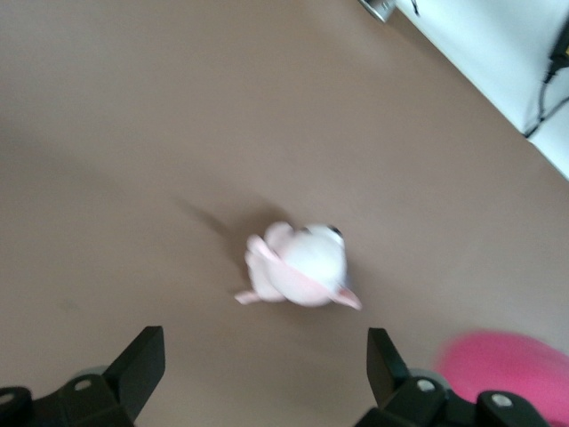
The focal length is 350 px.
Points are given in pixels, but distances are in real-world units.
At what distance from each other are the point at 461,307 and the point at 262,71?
594mm

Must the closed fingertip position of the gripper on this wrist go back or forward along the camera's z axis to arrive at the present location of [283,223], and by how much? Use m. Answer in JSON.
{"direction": "forward", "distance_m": 0.392}

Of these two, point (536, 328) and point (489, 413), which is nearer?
point (489, 413)

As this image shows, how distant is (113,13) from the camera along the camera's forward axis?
0.456m

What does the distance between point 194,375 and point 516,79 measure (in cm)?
78.3

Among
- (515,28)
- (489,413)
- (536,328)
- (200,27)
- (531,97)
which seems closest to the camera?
(489,413)

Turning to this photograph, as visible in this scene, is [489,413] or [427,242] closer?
[489,413]

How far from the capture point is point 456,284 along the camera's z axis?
2.253 feet

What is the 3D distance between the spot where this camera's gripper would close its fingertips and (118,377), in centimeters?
6.9

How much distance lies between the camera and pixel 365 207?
603mm

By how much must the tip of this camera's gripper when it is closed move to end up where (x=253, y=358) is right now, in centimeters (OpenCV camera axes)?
(-4.8, 18.3, 43.2)

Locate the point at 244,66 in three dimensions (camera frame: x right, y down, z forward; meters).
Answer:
(-0.063, -0.225, 0.511)

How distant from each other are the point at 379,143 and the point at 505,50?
29.6 cm

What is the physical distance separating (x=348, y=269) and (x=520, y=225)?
15.39 inches

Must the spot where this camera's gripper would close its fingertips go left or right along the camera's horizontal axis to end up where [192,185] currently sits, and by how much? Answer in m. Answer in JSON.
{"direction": "left", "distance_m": 0.133}

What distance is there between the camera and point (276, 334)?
1.966 feet

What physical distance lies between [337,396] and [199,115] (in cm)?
56.2

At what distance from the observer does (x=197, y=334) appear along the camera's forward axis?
0.562m

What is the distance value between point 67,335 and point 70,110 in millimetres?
326

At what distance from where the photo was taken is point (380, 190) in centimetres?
60.5

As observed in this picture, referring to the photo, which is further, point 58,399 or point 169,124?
point 169,124

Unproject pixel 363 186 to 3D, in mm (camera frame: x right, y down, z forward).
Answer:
(131, -53, 595)

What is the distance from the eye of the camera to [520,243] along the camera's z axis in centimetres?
71.3

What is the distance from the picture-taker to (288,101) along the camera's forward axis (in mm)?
537

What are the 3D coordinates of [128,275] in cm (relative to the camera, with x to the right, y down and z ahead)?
(-24.0, 8.7, 51.8)

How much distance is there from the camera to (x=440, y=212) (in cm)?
64.6

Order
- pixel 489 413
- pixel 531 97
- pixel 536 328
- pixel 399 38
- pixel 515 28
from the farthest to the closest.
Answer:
pixel 536 328 > pixel 531 97 > pixel 515 28 > pixel 399 38 > pixel 489 413
